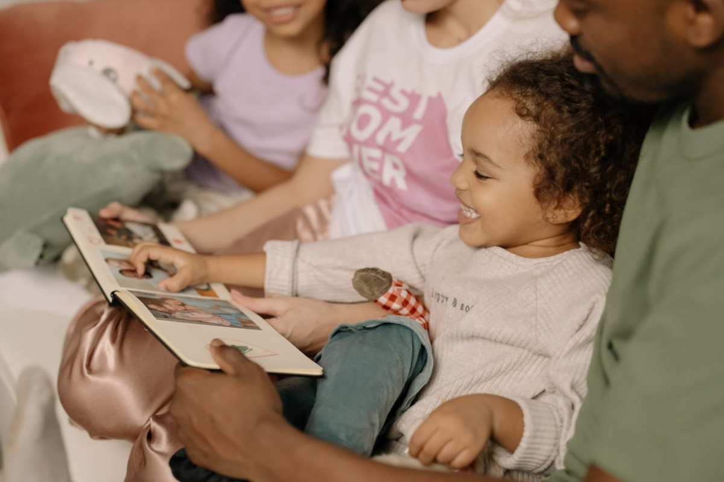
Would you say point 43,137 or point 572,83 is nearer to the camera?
point 572,83

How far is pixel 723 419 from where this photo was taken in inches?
22.9

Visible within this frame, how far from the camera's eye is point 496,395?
0.90 metres

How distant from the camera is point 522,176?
1003 millimetres

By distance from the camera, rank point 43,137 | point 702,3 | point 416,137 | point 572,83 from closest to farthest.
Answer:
point 702,3 → point 572,83 → point 416,137 → point 43,137

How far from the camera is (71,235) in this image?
1.22m

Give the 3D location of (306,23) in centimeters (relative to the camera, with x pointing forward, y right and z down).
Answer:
(152, -12, -46)

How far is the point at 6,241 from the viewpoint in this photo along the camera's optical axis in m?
1.44

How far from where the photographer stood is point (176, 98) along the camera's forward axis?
5.27ft

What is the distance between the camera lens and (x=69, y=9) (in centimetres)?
178

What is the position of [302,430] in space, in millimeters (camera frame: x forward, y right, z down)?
(957, -79, 253)

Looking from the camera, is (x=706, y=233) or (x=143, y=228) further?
(x=143, y=228)

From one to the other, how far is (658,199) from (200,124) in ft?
3.67

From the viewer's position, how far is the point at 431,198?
4.28 ft

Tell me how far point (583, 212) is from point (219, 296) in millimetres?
588

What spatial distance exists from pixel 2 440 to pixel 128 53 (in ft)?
2.82

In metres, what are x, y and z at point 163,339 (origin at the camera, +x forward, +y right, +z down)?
(0.89, -0.25, 0.12)

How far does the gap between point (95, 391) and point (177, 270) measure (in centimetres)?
23

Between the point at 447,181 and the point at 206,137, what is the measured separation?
618 mm

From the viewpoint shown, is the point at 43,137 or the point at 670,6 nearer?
the point at 670,6

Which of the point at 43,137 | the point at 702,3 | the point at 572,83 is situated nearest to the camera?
the point at 702,3

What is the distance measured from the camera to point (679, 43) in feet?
2.14

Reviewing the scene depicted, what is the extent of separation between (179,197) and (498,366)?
991mm
